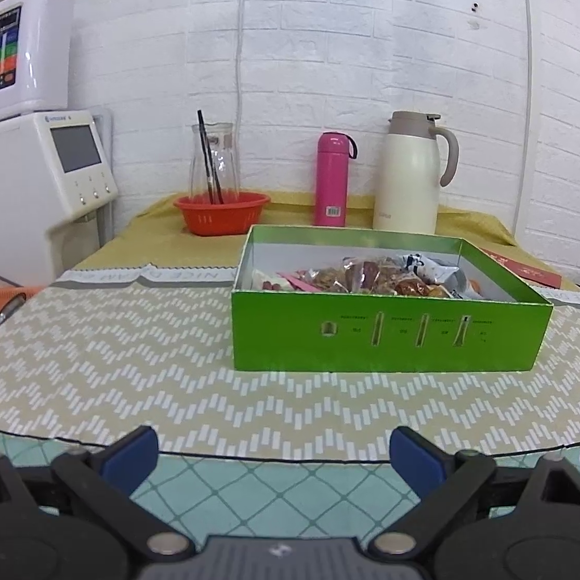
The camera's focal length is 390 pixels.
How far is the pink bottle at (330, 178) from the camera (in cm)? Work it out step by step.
Physical size ≈ 6.3 cm
Opposite edges: (315, 178), (348, 180)
Apparent size = sqrt((348 - 315)^2 + (180 - 178)^2) = 33 px
Distance = focal length * physical size / apparent size = 390 * 6.3 / 33 = 74.5 cm
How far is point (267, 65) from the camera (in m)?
0.653
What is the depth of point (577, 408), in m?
0.260
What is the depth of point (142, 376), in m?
0.295
